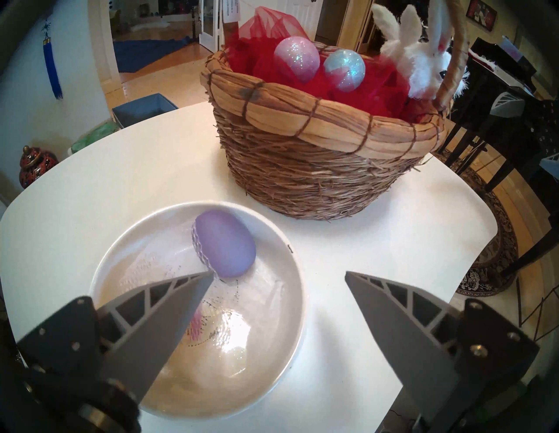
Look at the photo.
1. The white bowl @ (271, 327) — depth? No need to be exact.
I'd estimate 14cm.
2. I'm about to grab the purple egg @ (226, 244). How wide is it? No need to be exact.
I'd estimate 5cm.
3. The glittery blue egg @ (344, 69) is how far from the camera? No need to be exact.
The glittery blue egg @ (344, 69) sits about 17cm away.
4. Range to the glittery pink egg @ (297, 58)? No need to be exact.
It's roughly 16cm from the lens.
